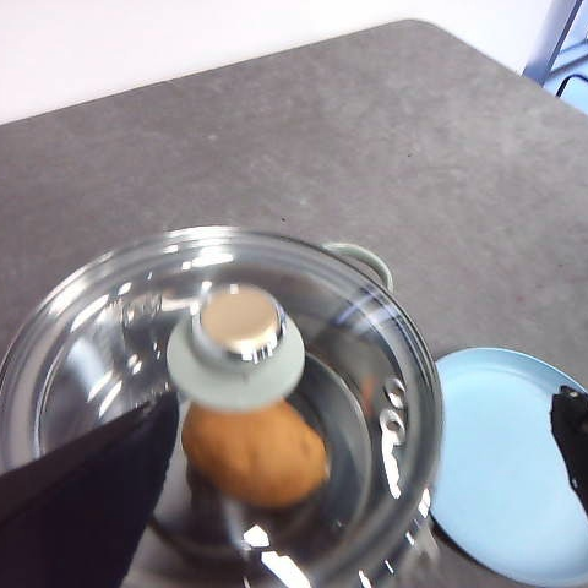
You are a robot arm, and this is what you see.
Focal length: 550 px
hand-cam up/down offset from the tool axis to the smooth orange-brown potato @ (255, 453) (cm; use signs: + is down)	13.2
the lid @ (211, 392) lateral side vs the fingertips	left
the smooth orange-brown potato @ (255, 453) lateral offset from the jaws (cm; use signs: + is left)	6.6
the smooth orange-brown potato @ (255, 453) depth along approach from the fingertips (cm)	16.0
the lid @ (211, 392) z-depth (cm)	28.1
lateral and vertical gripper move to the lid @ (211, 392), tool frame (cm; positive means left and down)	(7.9, 7.3)
